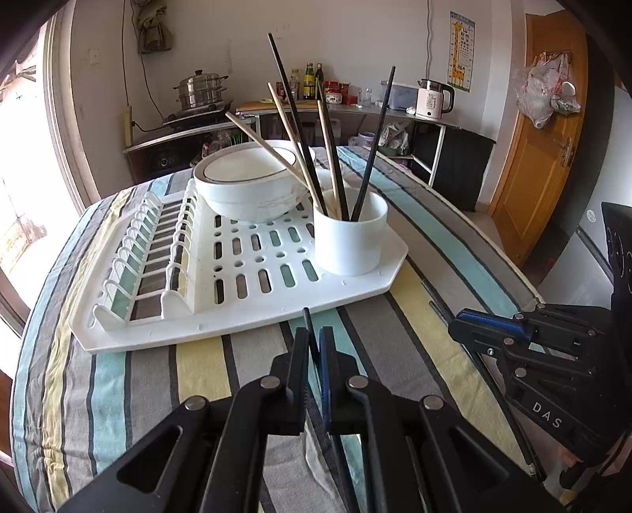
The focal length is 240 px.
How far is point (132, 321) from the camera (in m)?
0.179
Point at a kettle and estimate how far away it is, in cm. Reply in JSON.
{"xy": [431, 91], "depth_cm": 86.8}
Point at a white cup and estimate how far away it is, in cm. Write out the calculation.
Location: (347, 248)
Edge pixels: (314, 233), (384, 233)
Size in the image = 384 − 314 = 70 px
Physical size ≈ 6.1 cm
Depth = focal length × physical size / size in the image = 240 × 6.1 / 70 = 20.9 cm
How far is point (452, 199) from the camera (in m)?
1.624
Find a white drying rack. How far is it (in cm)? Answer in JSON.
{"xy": [187, 273], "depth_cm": 21.2}
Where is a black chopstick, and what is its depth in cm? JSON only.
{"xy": [363, 193], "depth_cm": 22.0}
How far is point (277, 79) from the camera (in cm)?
110.8
